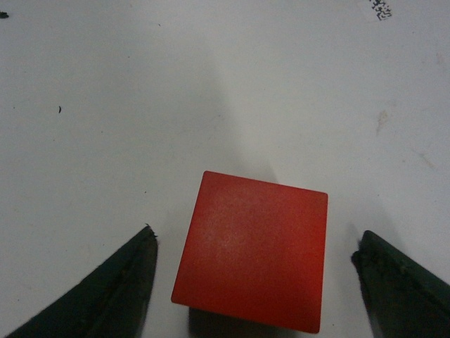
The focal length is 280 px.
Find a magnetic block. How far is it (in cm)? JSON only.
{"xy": [254, 250], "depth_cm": 7.9}
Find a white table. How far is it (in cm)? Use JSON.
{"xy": [140, 106], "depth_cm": 13.8}
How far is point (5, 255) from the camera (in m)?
0.11
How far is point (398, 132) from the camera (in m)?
0.13
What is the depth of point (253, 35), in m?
0.16
